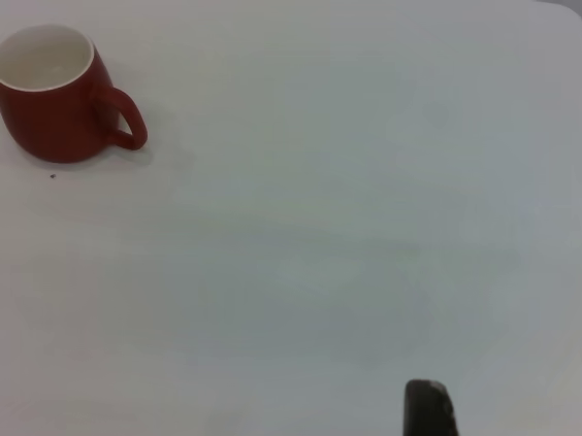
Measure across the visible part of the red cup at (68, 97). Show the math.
Physical size ≈ 10.7 cm
Edge pixels: (55, 25), (81, 159)
Size in pixels = √((81 - 55)² + (159 - 25)²) = 136 px
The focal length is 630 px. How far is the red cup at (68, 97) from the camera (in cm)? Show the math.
Distance = focal length × physical size / size in pixels = 630 × 10.7 / 136 = 49.6 cm
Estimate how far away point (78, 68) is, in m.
0.52
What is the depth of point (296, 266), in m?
0.51
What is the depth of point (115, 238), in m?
0.51
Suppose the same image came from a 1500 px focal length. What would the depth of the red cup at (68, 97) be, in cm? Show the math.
Distance = focal length × physical size / size in pixels = 1500 × 10.7 / 136 = 118.0 cm
